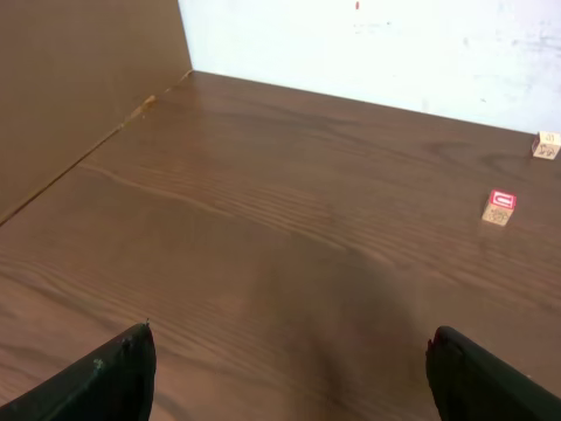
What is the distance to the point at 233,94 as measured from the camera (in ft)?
2.428

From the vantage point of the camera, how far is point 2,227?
525 millimetres

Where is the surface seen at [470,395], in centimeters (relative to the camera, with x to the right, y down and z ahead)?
(3.8, 3.7, 7.4)

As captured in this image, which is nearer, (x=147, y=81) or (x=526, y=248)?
(x=526, y=248)

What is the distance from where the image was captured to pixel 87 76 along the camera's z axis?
1.930 ft

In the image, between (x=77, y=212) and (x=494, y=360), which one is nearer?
(x=494, y=360)

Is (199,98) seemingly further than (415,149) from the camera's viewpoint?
Yes

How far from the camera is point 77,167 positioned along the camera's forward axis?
0.606 metres

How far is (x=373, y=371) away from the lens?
36.7 centimetres

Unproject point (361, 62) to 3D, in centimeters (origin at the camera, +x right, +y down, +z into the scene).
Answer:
(14.2, -25.8, 65.7)

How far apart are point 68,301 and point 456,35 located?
644mm

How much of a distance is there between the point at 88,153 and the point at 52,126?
79 millimetres

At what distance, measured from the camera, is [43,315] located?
429 mm

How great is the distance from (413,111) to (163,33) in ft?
1.579

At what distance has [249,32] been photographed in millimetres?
705

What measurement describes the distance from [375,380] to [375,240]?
174 mm

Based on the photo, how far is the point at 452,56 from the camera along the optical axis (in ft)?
1.929
